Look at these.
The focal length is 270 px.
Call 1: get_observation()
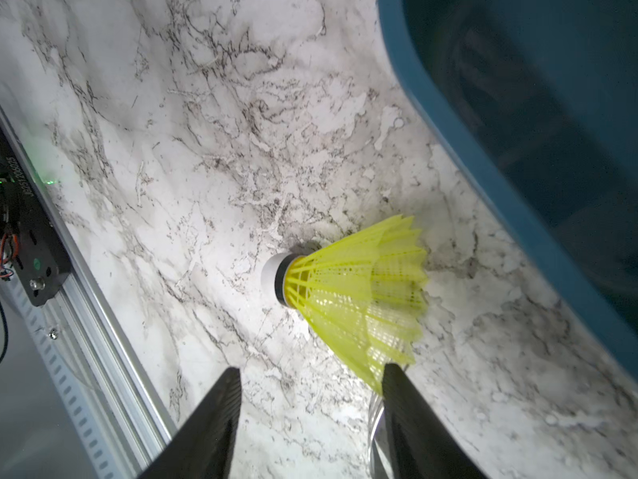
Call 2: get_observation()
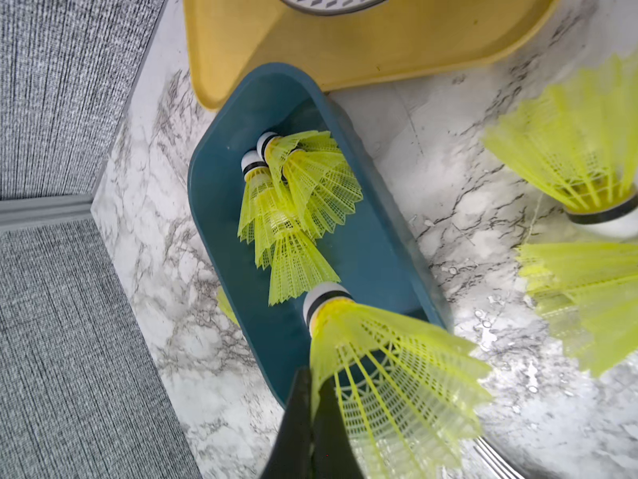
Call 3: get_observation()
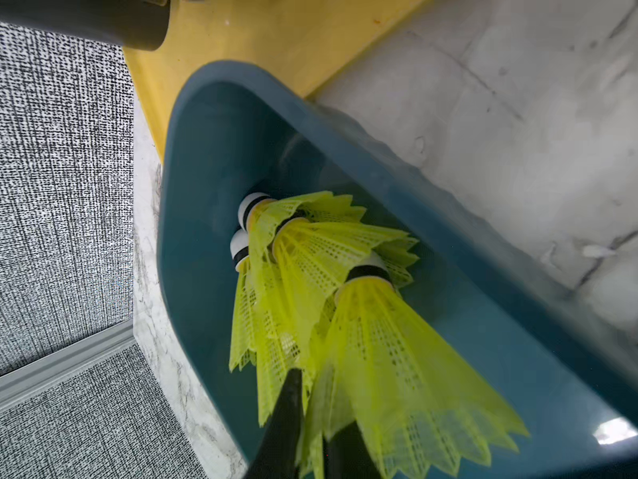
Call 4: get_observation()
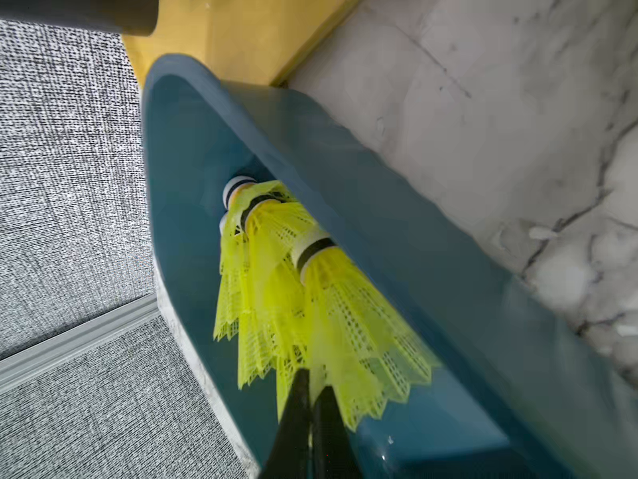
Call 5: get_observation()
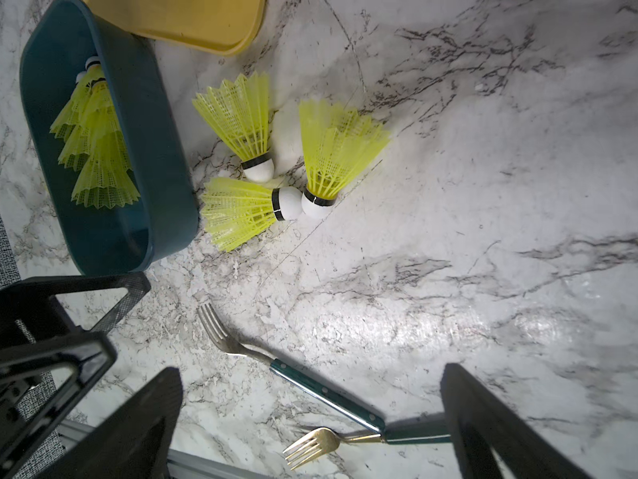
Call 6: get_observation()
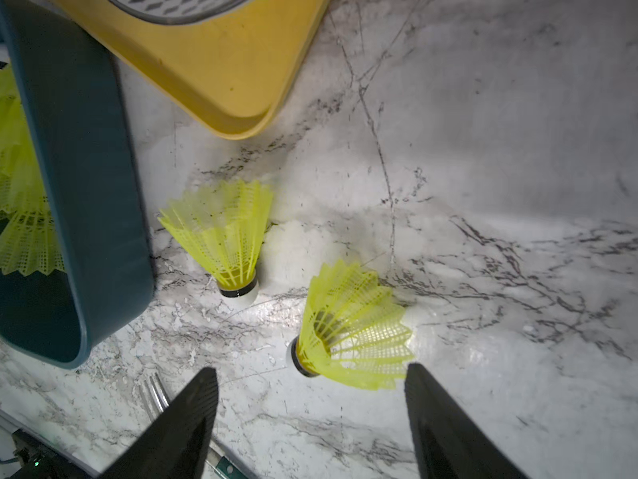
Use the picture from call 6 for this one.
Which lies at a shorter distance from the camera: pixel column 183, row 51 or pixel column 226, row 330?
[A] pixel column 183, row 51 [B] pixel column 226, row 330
[A]
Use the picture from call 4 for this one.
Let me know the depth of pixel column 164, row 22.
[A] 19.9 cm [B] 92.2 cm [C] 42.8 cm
[A]
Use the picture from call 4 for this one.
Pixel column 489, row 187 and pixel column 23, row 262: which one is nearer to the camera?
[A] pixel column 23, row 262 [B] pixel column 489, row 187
[B]
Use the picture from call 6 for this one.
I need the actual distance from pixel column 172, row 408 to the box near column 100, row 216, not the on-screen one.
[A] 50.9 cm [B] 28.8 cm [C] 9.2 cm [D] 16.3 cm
[D]
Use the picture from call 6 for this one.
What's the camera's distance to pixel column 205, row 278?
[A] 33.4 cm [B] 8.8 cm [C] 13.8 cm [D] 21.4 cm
[D]
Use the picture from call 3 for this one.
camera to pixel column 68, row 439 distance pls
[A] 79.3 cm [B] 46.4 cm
[B]
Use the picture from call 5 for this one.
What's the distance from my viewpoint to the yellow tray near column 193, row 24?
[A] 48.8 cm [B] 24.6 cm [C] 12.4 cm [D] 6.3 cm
[B]
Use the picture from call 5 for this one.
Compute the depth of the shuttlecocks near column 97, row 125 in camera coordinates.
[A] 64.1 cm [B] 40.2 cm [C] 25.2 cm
[C]
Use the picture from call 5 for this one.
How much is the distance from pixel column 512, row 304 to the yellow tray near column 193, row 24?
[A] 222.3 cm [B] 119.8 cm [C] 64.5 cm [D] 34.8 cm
[D]
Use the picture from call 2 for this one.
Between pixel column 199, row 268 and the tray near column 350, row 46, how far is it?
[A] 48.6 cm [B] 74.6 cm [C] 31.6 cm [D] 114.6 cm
[C]
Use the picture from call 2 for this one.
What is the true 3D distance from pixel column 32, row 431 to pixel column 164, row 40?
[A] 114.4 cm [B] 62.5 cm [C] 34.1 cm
[B]
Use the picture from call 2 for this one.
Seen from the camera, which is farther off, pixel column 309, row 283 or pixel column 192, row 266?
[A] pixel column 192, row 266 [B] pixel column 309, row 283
[A]
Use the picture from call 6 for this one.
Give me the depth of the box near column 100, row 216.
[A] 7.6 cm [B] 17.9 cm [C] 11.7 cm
[B]
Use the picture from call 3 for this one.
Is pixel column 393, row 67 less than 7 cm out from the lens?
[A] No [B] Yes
[A]
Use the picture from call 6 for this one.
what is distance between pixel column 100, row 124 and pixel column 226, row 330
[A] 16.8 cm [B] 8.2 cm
[A]
